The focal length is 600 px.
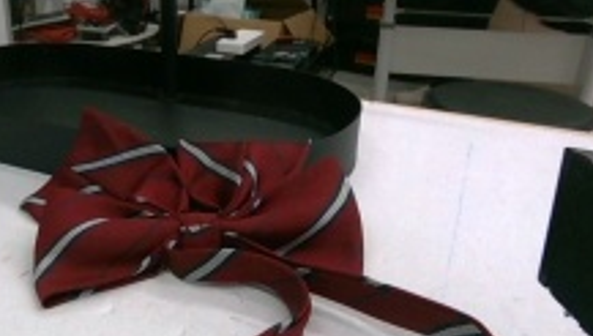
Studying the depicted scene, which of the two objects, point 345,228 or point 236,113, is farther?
point 236,113

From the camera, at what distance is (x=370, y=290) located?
0.208m

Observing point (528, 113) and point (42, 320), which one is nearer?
point (42, 320)

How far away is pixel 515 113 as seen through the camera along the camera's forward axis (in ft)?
3.860

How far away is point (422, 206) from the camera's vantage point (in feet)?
0.987

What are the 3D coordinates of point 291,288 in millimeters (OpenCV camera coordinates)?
(-3, 42, 212)

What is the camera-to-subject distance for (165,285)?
0.221m

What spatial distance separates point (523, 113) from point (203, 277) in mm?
1067

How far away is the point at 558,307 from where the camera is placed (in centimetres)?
23.4

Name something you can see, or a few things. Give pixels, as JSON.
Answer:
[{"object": "dark red striped bow tie", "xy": [206, 208]}]

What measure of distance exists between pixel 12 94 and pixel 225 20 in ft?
7.799

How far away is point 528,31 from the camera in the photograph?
1.927 metres

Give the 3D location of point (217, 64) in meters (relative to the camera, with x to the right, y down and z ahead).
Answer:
(-0.057, -0.073, 0.415)

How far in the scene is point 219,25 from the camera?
271.2 cm

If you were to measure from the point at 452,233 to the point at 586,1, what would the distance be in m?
1.814

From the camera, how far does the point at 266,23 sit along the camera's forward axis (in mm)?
2671

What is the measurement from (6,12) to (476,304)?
2.655 m

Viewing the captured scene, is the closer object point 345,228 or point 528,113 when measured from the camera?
point 345,228
